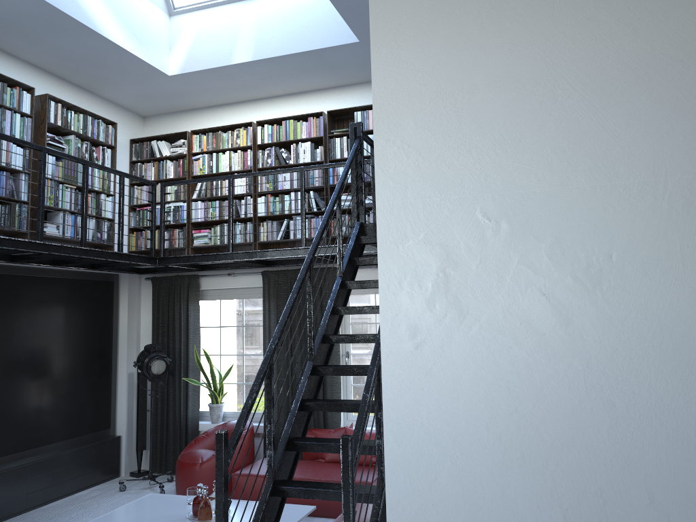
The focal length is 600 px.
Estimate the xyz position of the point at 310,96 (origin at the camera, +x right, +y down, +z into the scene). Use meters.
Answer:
(-0.45, -1.70, 7.26)

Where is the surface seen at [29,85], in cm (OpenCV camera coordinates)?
(-311, -148, 589)

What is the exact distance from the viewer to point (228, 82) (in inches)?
273

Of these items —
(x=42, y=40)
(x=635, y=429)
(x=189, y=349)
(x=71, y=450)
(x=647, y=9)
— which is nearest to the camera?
(x=635, y=429)

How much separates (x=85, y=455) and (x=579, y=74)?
675 cm

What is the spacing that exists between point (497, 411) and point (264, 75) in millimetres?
5663

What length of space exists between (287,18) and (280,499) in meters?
4.86

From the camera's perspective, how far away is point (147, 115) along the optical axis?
7948 mm

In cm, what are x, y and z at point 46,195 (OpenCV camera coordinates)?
(-302, -41, 603)

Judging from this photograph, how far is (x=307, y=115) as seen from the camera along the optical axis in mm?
6978

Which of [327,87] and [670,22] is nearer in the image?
[670,22]

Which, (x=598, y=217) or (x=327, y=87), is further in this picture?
(x=327, y=87)

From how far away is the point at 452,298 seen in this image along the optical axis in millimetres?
1848

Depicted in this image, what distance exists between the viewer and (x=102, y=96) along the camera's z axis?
7259 mm

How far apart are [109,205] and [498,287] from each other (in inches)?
236

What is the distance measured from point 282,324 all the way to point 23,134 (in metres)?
4.11

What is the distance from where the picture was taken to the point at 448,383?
182 cm

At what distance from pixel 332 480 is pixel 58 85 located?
507 centimetres

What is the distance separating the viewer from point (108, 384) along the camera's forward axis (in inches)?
284

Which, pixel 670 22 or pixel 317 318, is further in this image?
pixel 317 318

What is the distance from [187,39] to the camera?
6664 mm

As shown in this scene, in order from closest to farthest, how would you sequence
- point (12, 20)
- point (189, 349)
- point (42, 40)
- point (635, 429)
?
point (635, 429)
point (12, 20)
point (42, 40)
point (189, 349)

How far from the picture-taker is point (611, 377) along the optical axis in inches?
66.1
